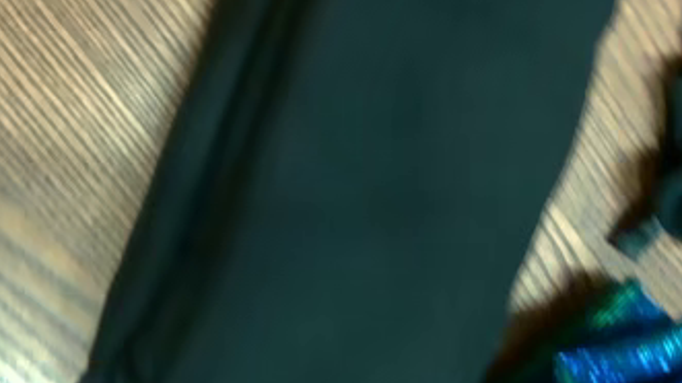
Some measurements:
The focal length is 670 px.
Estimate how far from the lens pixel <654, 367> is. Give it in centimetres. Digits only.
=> 26
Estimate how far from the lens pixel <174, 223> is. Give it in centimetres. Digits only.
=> 21
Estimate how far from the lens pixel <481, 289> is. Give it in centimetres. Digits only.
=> 22
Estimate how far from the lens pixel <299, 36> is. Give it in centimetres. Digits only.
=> 20
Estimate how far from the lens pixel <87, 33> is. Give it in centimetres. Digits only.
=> 22
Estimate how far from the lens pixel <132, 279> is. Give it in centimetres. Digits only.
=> 21
